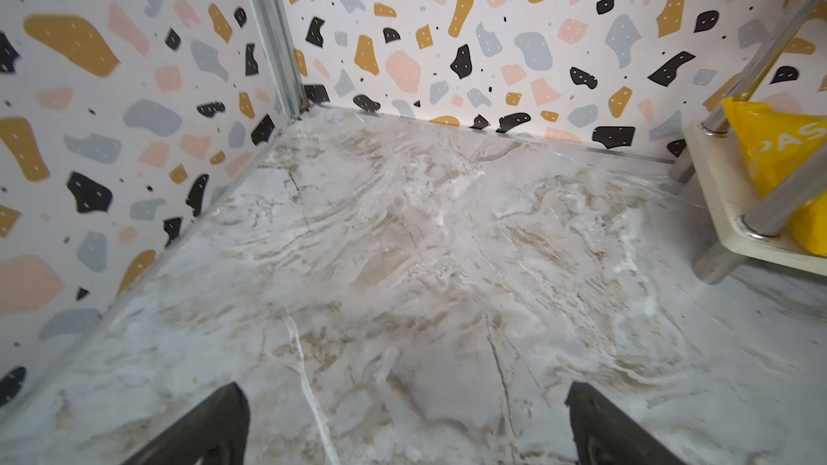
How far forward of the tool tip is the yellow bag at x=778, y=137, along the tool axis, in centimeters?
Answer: 21.8
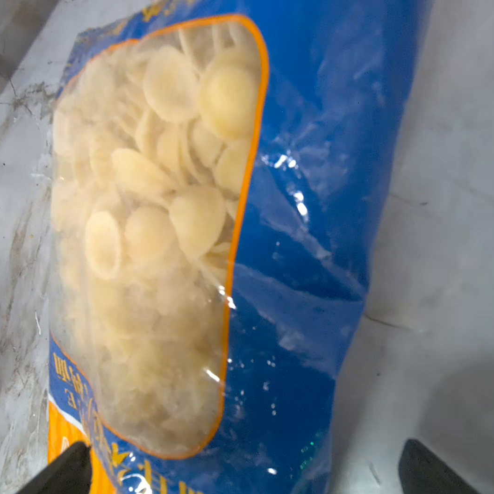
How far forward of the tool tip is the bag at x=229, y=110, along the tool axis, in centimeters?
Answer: 2.4
